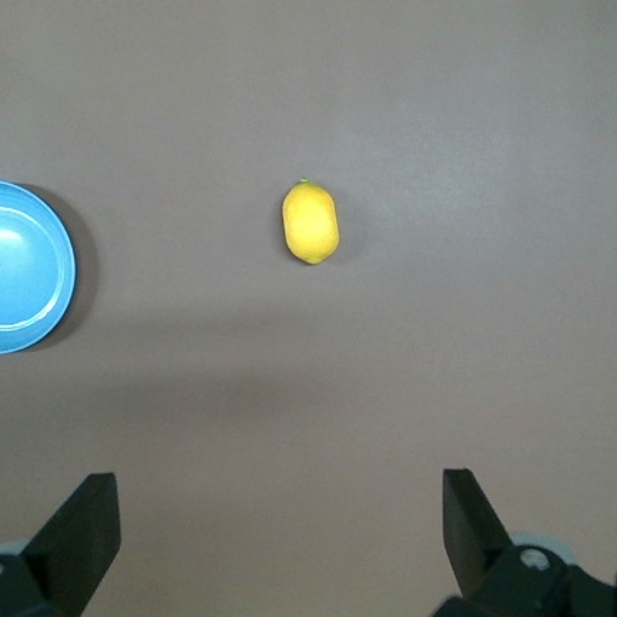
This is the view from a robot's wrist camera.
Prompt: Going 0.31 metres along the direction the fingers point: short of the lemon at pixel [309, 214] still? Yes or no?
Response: Yes

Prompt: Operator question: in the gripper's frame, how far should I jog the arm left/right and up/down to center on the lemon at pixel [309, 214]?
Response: Right: 0.006 metres, up: 0.077 metres

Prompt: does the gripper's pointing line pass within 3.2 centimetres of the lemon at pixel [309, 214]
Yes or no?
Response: No

